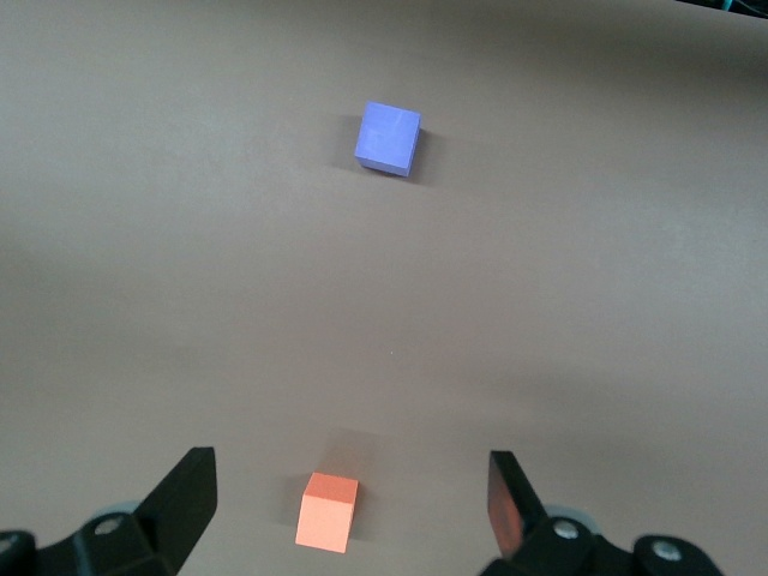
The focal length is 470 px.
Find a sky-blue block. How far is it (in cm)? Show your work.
Pixel: (388, 137)
Endpoints: (380, 170), (394, 107)
Apparent size = √((394 − 380)² + (170 − 107)²) = 65 px
Actual size ≈ 6.7 cm
Distance from the camera = focal length × actual size ÷ apparent size = 470 × 6.7 ÷ 65 = 48.4 cm
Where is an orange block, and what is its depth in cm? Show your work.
Pixel: (329, 497)
Endpoints: (302, 507), (352, 517)
Apparent size = √((352 − 302)² + (517 − 507)²) = 51 px
Actual size ≈ 6.1 cm
Distance from the camera = focal length × actual size ÷ apparent size = 470 × 6.1 ÷ 51 = 56.2 cm
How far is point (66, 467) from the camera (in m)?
0.616
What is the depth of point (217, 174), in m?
0.569
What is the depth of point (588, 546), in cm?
9.9
